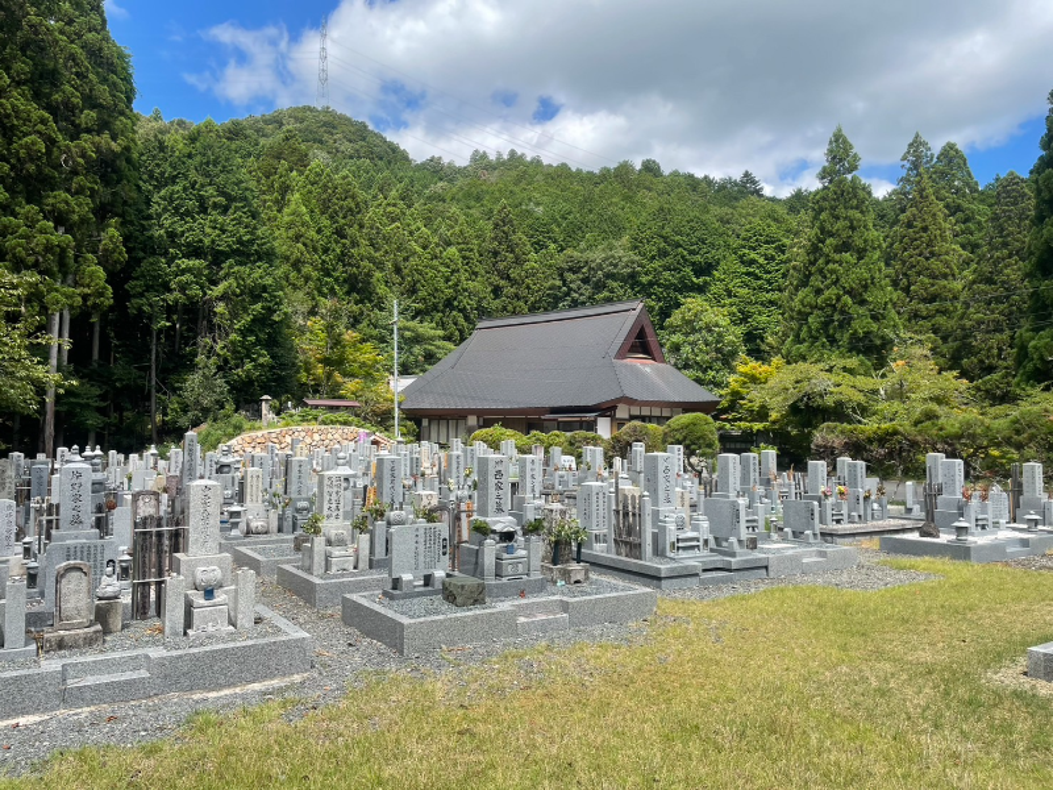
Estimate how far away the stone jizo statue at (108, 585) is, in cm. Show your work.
Opposite edges: (108, 566), (108, 600)
Physical span ≈ 27.9 cm
Span in the image = 600 - 566 = 34 px
Focal length ≈ 730 px
Distance = focal length × physical span / span in the image = 730 × 27.9 / 34 = 599.0 cm
